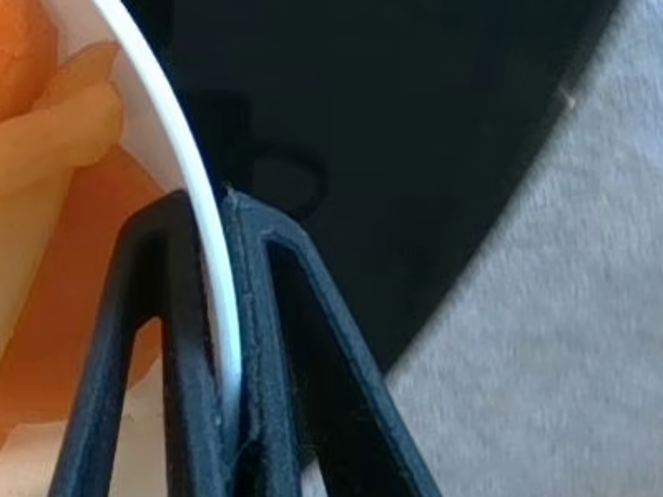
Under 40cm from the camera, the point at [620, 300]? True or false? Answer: false
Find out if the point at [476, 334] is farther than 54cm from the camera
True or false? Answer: true
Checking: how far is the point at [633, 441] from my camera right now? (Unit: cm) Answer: Looks like 81.0cm.
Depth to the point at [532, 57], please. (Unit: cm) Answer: Estimated at 27.5cm.
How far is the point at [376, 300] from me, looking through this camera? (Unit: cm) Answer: Around 28.0cm.
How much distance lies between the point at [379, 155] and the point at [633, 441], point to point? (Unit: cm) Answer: Just about 59.4cm.
